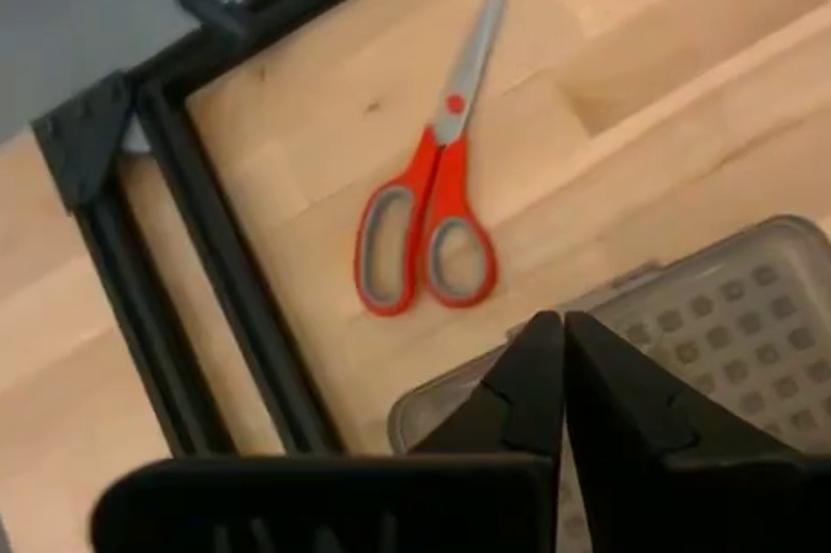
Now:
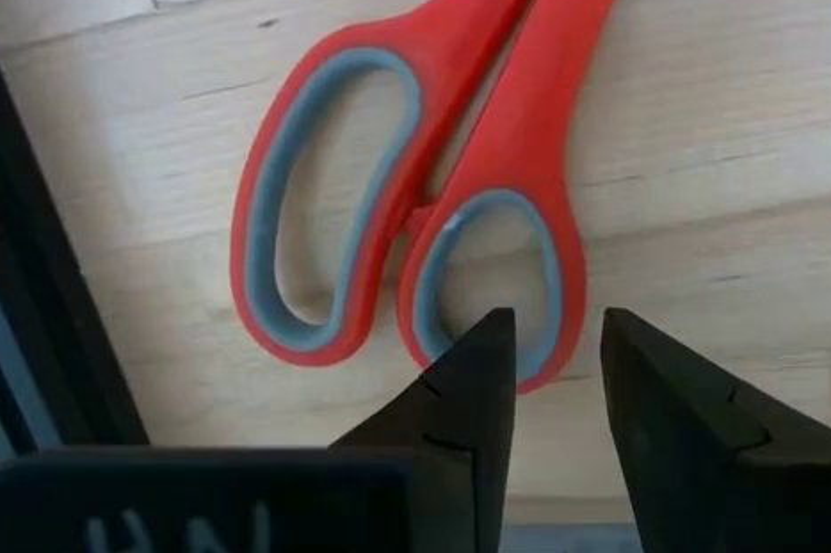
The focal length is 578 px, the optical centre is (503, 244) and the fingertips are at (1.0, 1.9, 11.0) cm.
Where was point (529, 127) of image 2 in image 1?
[451, 194]
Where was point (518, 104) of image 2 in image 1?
[445, 188]
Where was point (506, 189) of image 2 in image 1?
[450, 217]
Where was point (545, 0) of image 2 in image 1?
[444, 156]
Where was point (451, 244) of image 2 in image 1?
[437, 247]
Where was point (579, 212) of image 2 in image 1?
[480, 219]
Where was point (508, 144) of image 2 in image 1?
[446, 202]
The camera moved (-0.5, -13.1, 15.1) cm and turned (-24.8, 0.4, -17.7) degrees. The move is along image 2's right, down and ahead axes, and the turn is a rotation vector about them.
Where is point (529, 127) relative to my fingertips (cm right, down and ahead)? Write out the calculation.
Match in image 1: (451, 194)
Lens distortion: small
Without the rotation = (451, 194) rotated by (24.8, -0.4, 17.7) degrees = (502, -99)
Parallax in y = -99 - 127 = -226 px
Pixels from centre = -99 - 244 = -343 px
Depth = (focal length · move down - pixels from centre · move ahead) / parallax = (578 · (-13.1) - (-343) · 15.1) / (-226) = (-7571.8 - (-5179.3)) / (-226) = -2392.5 / (-226) = 10.6 cm
Right of the camera = (x - centre x) · depth / focal length = (529 - 503) · 10.6 / 578 = 0.5 cm
Down from the camera = (y - centre y) · depth / focal length = (127 - 244) · 10.6 / 578 = -2.1 cm
Offset = (right, down, depth) - fingertips = (0.5, -2.1, 10.6) - (1.0, 1.9, 11.0) = (-0.5, -4.0, -0.4) cm
Would the fingertips close on that exact spot? no
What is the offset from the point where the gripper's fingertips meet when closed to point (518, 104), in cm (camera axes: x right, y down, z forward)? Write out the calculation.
Match in image 1: (445, 188)
Lens distortion: small
Without the rotation = (445, 188) rotated by (24.8, -0.4, 17.7) degrees = (497, -109)
Parallax in y = -109 - 104 = -213 px
Pixels from centre = -109 - 244 = -353 px
Depth = (focal length · move down - pixels from centre · move ahead) / parallax = (578 · (-13.1) - (-353) · 15.1) / (-213) = (-7571.8 - (-5330.3)) / (-213) = -2241.5 / (-213) = 10.5 cm
Right of the camera = (x - centre x) · depth / focal length = (518 - 503) · 10.5 / 578 = 0.3 cm
Down from the camera = (y - centre y) · depth / focal length = (104 - 244) · 10.5 / 578 = -2.5 cm
Offset = (right, down, depth) - fingertips = (0.3, -2.5, 10.5) - (1.0, 1.9, 11.0) = (-0.7, -4.4, -0.5) cm
Would the fingertips close on that exact spot? no
